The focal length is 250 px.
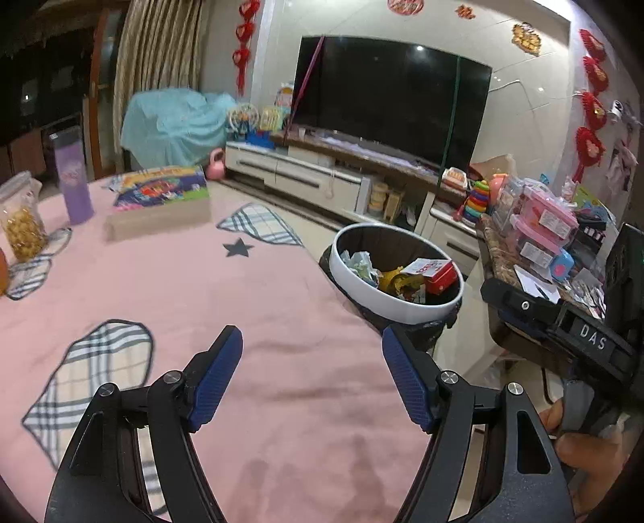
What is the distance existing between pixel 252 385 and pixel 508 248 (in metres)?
0.77

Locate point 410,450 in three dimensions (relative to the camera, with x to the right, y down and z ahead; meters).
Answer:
(0.085, 0.157, 0.153)

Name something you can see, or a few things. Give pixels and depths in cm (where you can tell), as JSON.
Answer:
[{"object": "round white-rimmed trash bin", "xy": [402, 308], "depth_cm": 25.5}, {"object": "cluttered marble counter", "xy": [494, 257], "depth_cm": 52.4}, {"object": "snack jar", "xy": [22, 225]}, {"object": "pink tablecloth", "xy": [241, 302], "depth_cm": 26.6}, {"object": "purple bottle", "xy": [74, 183]}, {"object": "red carton", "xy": [436, 272], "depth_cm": 31.2}]

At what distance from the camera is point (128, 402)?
0.06 m

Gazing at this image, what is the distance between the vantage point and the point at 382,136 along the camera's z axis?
4.147 feet

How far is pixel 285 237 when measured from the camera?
1.247 ft

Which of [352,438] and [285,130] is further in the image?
[285,130]

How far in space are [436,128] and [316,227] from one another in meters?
0.90

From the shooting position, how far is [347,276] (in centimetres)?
28.6

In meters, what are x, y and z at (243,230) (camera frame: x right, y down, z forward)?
(-0.106, -0.054, 0.382)

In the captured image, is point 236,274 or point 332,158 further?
point 332,158

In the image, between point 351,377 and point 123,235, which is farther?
point 123,235

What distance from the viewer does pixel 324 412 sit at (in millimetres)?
180

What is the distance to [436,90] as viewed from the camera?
3.070 ft

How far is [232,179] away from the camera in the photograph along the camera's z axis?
6.077ft

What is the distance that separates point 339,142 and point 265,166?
536 mm

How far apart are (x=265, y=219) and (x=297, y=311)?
0.21 m

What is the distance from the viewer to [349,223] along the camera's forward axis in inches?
57.24
